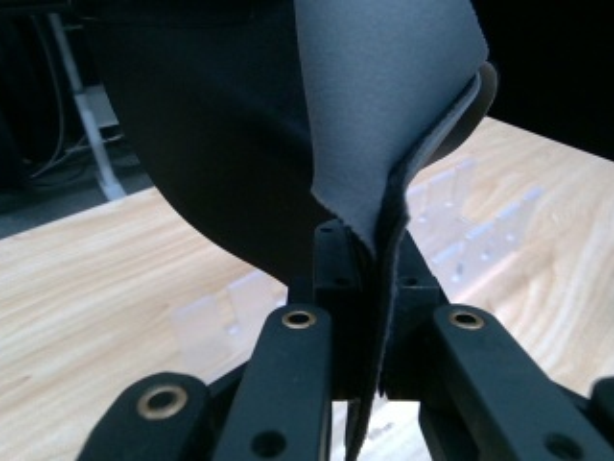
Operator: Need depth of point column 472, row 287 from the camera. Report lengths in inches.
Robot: 17.8 in.
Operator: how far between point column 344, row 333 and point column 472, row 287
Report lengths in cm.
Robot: 41.1 cm.
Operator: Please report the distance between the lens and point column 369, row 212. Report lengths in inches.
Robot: 3.1 in.
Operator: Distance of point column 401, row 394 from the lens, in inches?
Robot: 3.4 in.
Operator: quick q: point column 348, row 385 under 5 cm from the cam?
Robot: No.
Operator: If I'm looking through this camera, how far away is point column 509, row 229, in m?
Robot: 0.462 m.
